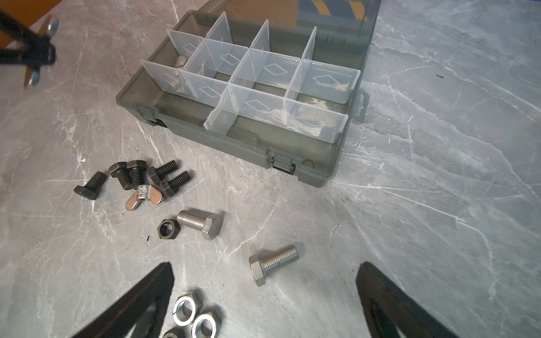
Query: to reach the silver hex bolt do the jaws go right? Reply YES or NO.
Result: YES
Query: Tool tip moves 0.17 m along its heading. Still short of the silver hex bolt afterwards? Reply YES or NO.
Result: NO
